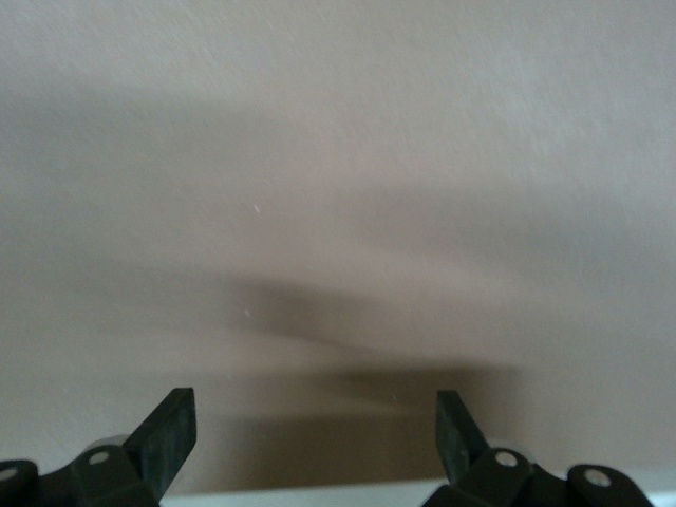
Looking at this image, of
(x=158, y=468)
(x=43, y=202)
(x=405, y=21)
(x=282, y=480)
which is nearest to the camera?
(x=158, y=468)

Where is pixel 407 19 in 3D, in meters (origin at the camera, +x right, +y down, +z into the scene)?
(0.027, -0.099, 0.169)

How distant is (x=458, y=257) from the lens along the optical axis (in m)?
0.204

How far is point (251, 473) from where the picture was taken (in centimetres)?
25.3

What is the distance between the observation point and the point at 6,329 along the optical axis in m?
0.220

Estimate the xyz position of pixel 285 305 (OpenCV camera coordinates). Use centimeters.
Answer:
(-2.9, 2.5, 21.4)

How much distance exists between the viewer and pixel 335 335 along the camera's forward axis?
0.219 metres

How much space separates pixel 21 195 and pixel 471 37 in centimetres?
21.9

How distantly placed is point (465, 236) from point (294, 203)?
0.085 m

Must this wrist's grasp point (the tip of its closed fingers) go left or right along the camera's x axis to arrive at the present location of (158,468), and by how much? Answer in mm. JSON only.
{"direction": "left", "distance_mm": 45}

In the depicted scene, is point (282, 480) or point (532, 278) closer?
point (532, 278)

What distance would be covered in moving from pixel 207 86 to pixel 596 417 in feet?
0.895

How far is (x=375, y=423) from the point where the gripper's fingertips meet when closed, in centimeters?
8.7

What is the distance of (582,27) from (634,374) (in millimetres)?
181

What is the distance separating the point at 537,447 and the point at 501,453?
0.549 feet

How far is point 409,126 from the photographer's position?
183 millimetres

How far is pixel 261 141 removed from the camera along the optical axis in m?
0.186

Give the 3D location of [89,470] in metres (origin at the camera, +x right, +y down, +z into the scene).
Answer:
(-0.062, 0.053, 0.100)

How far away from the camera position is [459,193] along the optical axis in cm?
19.3

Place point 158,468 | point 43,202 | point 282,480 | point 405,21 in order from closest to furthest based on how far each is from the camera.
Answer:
point 158,468, point 405,21, point 43,202, point 282,480

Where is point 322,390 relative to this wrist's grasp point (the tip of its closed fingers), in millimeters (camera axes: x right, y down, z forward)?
(0, 13, 67)

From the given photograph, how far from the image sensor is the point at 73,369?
0.228m

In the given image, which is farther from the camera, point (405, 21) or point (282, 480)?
point (282, 480)

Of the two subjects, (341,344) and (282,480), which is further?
(282,480)

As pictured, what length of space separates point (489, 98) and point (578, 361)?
0.491 ft

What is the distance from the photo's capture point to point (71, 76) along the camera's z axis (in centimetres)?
17.8

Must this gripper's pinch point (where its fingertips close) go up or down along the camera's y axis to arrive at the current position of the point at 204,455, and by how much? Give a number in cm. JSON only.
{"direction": "down", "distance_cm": 5.9}
